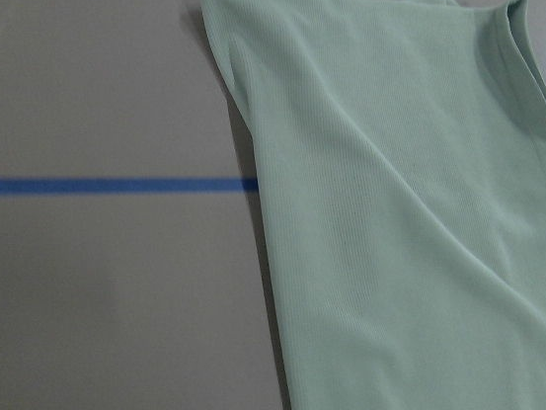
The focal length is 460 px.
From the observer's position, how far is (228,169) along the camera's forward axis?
0.982 feet

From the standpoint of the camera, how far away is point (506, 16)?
1.437ft

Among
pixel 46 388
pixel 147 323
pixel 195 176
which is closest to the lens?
pixel 46 388

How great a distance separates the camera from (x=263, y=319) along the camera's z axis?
282mm

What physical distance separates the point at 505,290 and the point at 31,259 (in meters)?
0.33

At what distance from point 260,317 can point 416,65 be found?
0.833 ft

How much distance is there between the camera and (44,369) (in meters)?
0.23

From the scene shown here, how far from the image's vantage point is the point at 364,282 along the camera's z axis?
316 millimetres

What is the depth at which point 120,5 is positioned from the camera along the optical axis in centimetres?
30.0

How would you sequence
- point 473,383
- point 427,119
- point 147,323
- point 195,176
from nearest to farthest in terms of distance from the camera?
point 147,323 < point 195,176 < point 473,383 < point 427,119

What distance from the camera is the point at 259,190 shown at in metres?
0.30

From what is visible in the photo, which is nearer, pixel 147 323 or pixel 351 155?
pixel 147 323

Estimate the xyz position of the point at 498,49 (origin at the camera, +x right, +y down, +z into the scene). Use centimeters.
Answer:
(21.7, -15.0, 44.6)

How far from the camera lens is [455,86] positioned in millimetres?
405

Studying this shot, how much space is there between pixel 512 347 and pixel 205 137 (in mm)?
276

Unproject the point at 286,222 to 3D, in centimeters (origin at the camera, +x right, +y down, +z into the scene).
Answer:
(0.9, 1.2, 29.8)

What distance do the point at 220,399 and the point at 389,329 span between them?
123mm

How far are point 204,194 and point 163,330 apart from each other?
0.09 m

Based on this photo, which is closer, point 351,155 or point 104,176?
point 104,176

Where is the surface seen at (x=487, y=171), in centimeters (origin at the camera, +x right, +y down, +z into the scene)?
(18.1, -2.8, 39.2)

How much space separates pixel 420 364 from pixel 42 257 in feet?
0.81

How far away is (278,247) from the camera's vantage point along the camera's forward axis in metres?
0.29

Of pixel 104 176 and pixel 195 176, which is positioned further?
pixel 195 176
